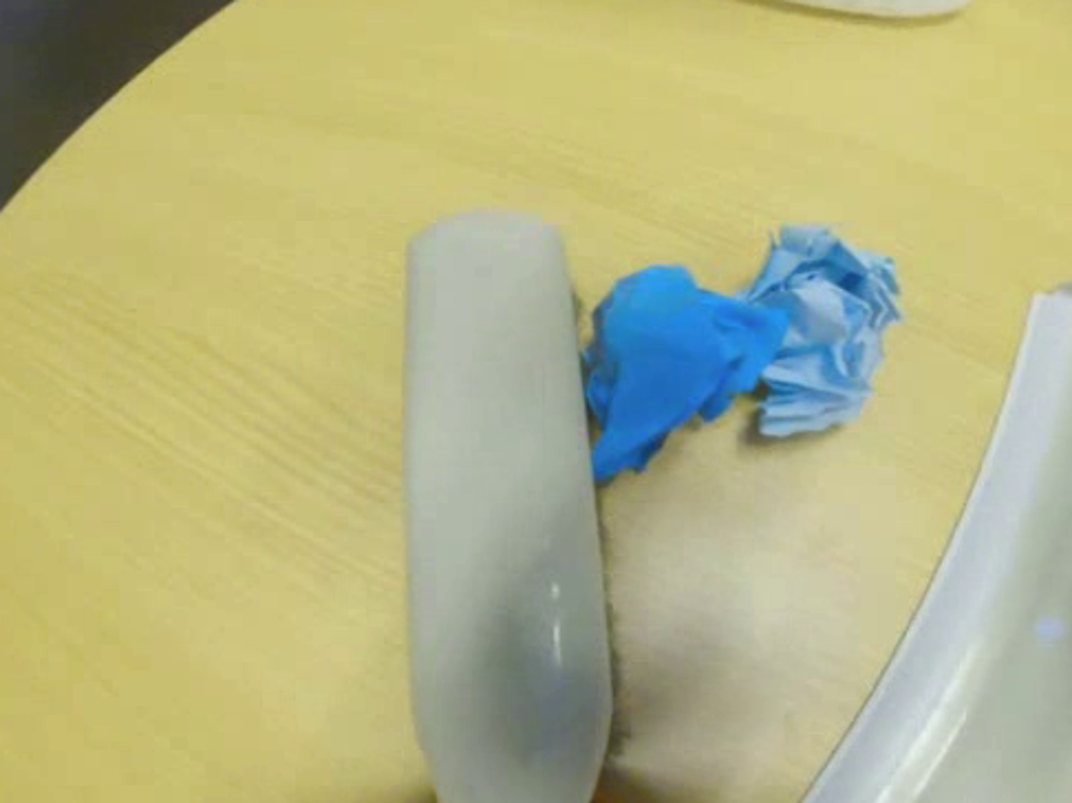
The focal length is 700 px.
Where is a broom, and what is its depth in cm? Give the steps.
Location: (508, 574)
Endpoints: (419, 744), (607, 735)
Apparent size = √((607 - 419)² + (744 - 735)²) = 188 px
Physical size ≈ 3.2 cm
Depth = focal length · physical size / apparent size = 700 · 3.2 / 188 = 11.9 cm
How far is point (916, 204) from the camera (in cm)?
18.6
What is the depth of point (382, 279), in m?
0.19
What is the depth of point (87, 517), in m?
0.18
